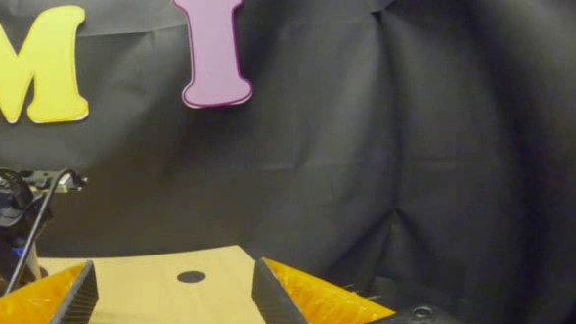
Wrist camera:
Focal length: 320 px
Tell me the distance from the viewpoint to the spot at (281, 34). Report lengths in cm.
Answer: 66.6
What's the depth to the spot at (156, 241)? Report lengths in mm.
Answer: 640
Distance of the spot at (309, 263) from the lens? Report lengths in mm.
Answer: 737
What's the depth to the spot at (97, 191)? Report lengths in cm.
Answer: 57.7
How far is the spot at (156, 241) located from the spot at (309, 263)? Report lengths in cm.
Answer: 36.5
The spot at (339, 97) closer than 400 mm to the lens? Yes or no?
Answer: no
